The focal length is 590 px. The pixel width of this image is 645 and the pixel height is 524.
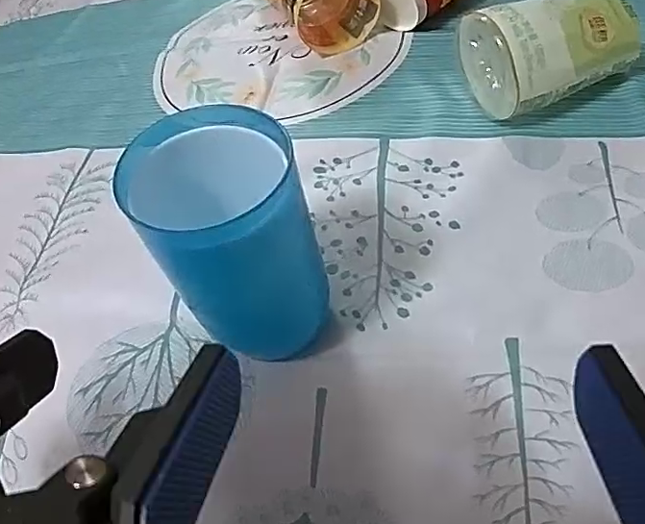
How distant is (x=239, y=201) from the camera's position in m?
0.20

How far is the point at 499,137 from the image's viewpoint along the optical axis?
0.32m

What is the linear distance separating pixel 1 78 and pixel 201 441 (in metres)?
0.54

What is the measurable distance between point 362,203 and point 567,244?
4.31 inches

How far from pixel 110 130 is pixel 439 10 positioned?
0.869 ft

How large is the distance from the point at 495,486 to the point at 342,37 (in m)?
0.33

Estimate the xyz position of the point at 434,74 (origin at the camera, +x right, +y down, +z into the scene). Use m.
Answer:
(0.072, -0.123, 0.370)

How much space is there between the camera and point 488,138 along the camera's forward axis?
32.5 cm

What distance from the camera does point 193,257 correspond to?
7.73 inches

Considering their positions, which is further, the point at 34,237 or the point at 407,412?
the point at 34,237

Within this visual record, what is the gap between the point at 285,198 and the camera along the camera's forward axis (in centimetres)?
19.6

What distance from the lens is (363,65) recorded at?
0.39 meters

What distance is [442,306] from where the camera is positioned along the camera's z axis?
0.27m

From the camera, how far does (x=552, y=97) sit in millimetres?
307

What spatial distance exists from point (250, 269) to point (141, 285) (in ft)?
0.42

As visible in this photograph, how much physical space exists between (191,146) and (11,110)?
33.7 centimetres

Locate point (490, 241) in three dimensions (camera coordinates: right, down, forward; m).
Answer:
(0.083, -0.009, 0.283)

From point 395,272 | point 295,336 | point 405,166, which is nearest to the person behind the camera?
point 295,336

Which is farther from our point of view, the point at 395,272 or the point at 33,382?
the point at 395,272

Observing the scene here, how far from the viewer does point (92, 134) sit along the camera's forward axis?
15.93 inches

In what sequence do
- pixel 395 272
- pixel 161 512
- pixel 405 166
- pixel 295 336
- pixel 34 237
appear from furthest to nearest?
pixel 34 237, pixel 405 166, pixel 395 272, pixel 295 336, pixel 161 512

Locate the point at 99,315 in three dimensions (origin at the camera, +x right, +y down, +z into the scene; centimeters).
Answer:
(-12.1, 3.1, 30.3)

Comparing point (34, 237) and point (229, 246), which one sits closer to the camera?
point (229, 246)
